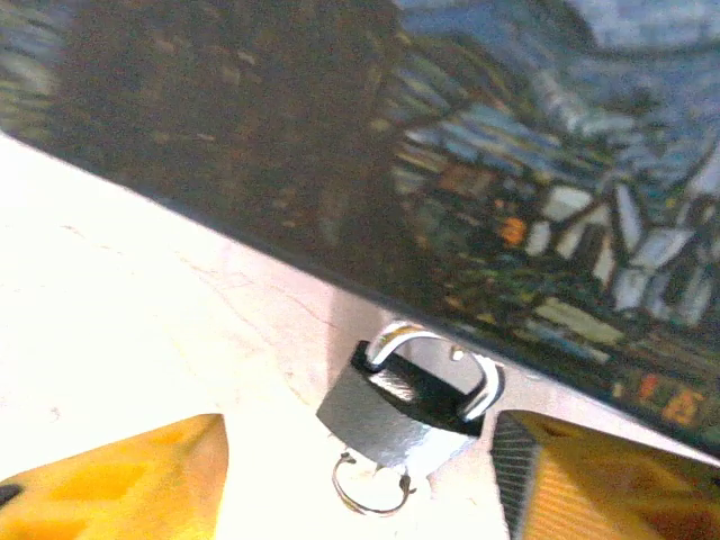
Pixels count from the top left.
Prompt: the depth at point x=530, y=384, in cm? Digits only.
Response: 11.6

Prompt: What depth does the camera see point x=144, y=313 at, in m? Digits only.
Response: 0.142

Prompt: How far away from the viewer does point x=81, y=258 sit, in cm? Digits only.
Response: 14.7

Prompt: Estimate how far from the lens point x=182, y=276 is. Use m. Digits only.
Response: 0.139

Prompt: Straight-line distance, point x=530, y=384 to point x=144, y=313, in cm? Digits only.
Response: 11.8

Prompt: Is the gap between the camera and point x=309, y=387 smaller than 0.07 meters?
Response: No

